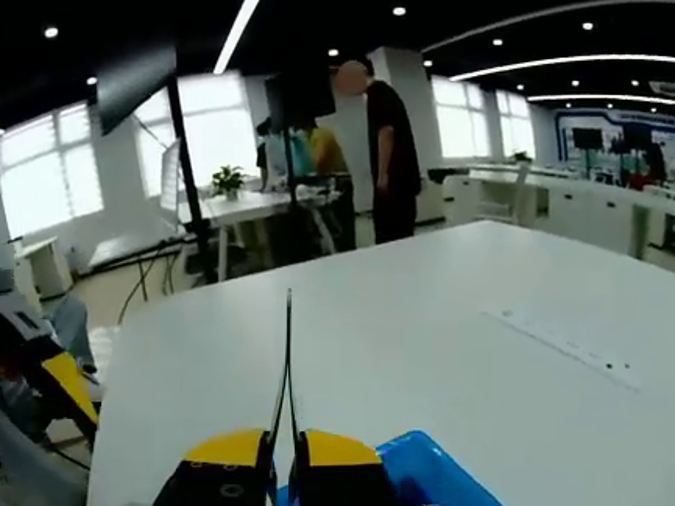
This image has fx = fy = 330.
how far away is pixel (437, 220) from the camera in this shot
Report lengths in m. 4.32 meters
how far away is pixel (212, 117) from the camera in this shot
Report lengths in m. 3.91 meters
how far away is pixel (360, 461) from the camera in this shot
Report lengths in m. 0.08 meters
how far away is pixel (147, 119) from the camera in this shot
Report lengths in m. 3.49 meters
